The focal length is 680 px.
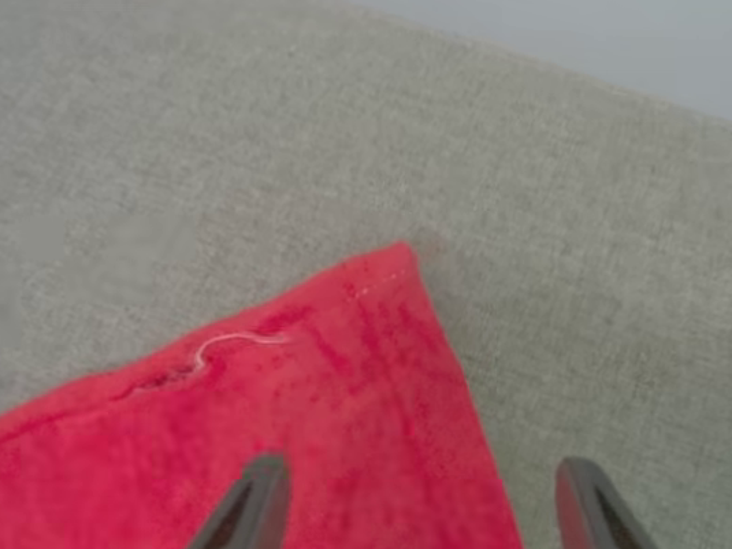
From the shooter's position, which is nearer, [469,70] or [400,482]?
[400,482]

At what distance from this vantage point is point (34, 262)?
19.8cm

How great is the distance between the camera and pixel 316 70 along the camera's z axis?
22.2 centimetres

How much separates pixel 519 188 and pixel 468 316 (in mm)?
43

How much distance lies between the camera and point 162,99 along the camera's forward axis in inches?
8.63

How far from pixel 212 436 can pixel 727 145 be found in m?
0.172

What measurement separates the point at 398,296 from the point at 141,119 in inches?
3.83

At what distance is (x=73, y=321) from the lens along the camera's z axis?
191 mm

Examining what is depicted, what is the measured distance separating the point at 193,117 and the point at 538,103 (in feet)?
0.347

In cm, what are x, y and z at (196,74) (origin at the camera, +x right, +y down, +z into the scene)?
(-5.2, -6.1, 22.3)

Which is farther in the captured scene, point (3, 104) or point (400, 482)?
point (3, 104)

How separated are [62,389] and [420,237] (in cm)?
10.6

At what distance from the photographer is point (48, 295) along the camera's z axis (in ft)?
0.636

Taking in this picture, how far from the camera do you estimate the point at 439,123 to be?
21.2cm

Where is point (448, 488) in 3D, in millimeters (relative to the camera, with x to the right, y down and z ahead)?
(21, 55, 168)

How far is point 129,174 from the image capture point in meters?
0.209

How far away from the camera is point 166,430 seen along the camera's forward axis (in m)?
0.178

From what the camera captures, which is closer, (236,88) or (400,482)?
(400,482)

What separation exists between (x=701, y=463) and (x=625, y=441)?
0.070 ft

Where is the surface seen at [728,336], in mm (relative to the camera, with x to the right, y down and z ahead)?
(103, 17, 185)

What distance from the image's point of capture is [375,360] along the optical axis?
0.181 m
